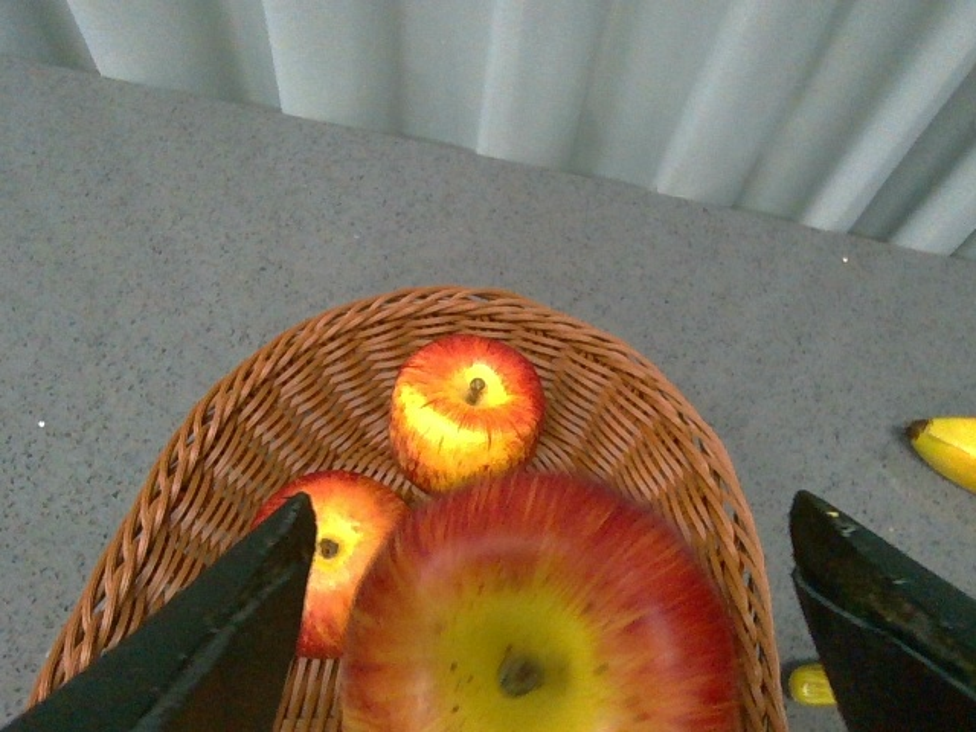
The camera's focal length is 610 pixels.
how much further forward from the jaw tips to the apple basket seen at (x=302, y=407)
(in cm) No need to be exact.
About 16 centimetres.
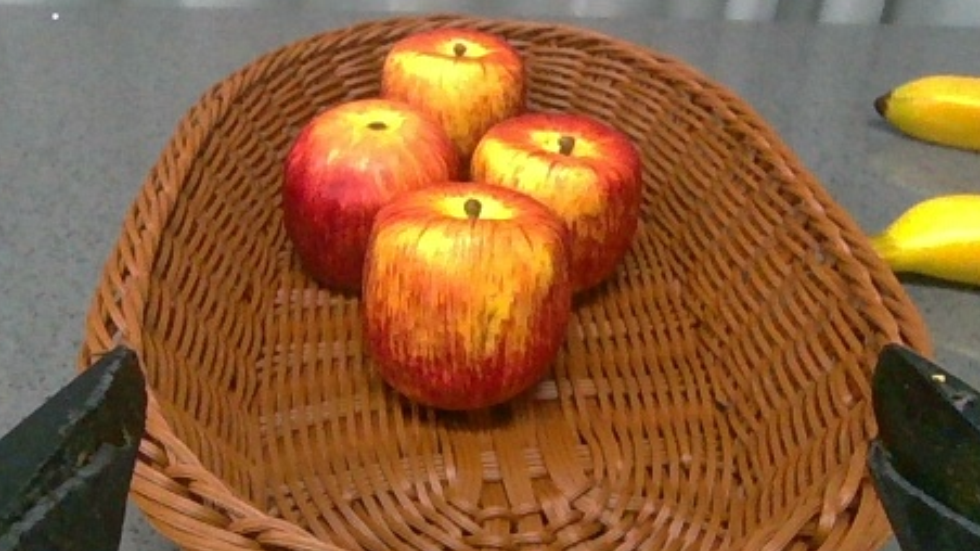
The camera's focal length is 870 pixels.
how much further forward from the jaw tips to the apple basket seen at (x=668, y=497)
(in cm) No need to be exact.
About 9 centimetres.
